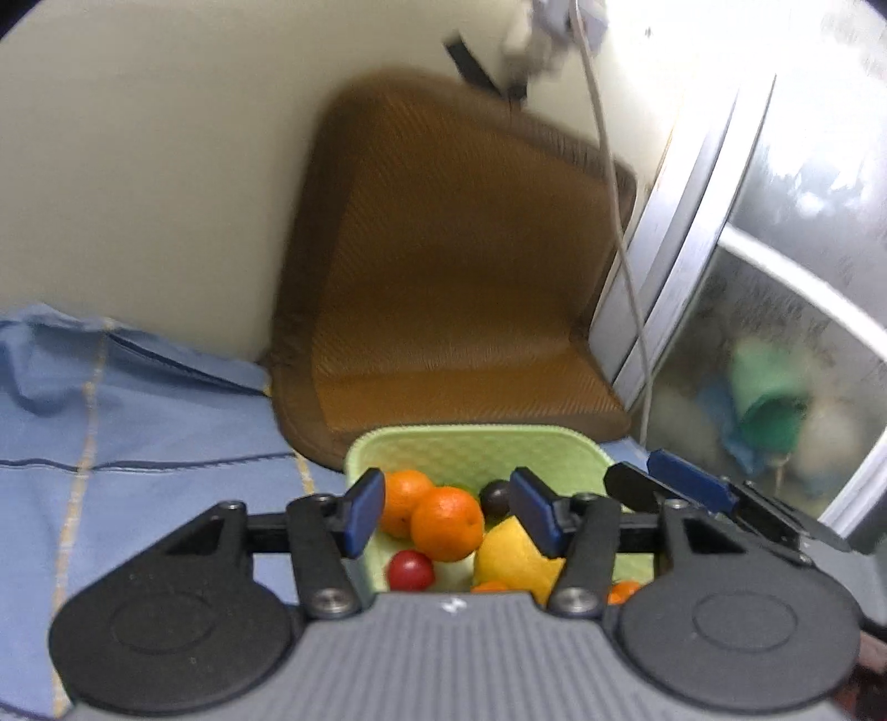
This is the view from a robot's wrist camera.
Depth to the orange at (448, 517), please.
0.192 m
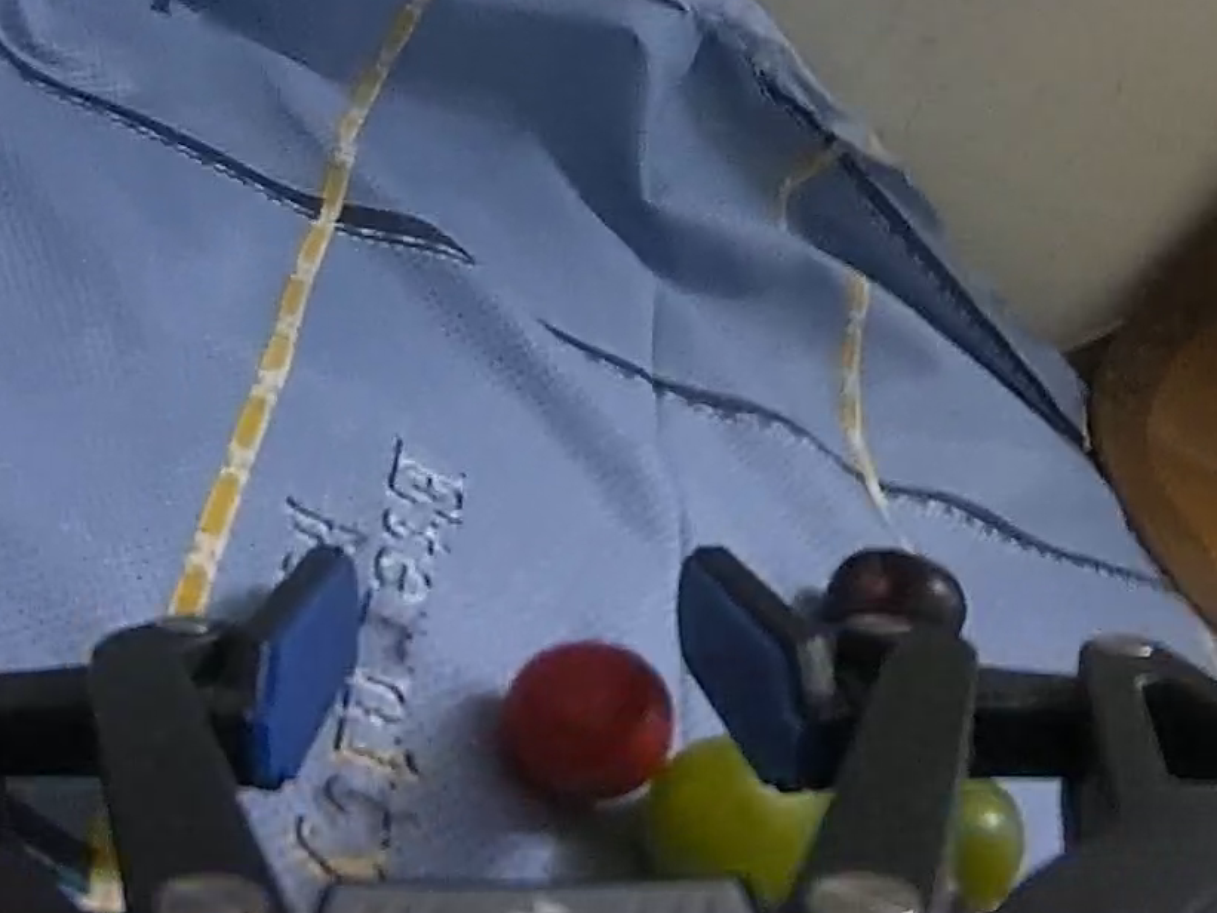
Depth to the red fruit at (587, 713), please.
0.153 m
